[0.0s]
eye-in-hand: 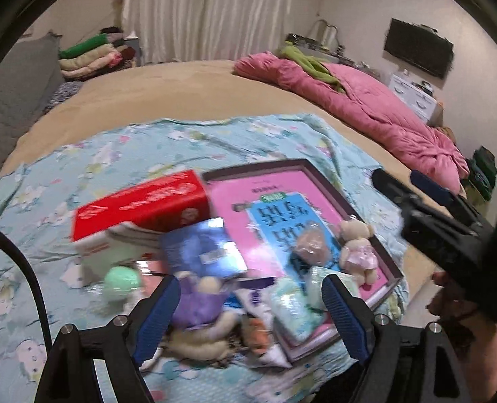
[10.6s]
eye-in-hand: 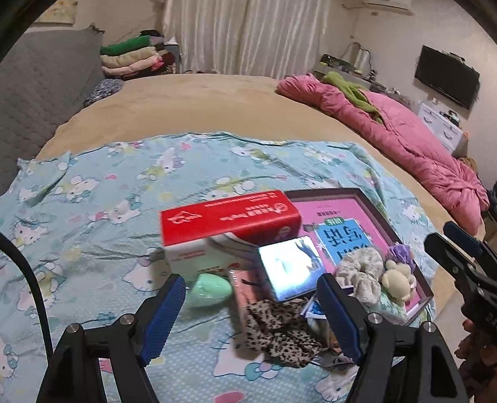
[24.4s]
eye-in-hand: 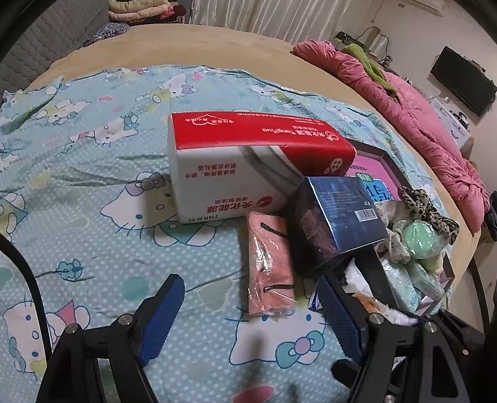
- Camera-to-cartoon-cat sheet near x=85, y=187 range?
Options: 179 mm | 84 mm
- 179 mm
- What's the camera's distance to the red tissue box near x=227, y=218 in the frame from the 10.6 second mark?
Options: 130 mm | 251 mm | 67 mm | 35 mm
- 251 mm
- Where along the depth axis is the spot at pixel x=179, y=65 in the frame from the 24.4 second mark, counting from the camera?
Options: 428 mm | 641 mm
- 428 mm
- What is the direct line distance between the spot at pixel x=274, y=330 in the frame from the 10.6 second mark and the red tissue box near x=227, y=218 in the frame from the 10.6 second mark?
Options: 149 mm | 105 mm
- 149 mm
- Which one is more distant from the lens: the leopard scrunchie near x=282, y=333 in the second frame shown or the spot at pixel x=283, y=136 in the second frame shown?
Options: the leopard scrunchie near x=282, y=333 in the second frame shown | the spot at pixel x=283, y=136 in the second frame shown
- the spot at pixel x=283, y=136 in the second frame shown
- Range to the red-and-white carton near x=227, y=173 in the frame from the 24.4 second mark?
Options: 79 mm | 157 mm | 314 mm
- 157 mm
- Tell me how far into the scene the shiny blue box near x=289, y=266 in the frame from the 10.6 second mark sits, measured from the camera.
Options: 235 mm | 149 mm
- 235 mm
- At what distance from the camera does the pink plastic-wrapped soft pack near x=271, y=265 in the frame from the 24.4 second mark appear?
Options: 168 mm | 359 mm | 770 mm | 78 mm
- 168 mm
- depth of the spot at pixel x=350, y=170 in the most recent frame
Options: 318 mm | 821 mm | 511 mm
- 318 mm
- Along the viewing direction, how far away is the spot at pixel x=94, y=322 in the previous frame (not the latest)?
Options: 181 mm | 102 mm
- 181 mm
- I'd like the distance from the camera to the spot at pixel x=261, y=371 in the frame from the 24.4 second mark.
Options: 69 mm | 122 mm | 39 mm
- 122 mm
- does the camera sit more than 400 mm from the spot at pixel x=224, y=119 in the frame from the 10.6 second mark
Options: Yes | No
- Yes
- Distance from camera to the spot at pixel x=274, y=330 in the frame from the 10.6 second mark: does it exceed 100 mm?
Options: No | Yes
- Yes
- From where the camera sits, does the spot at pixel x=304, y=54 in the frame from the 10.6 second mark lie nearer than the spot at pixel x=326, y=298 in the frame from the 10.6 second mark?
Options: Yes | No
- No
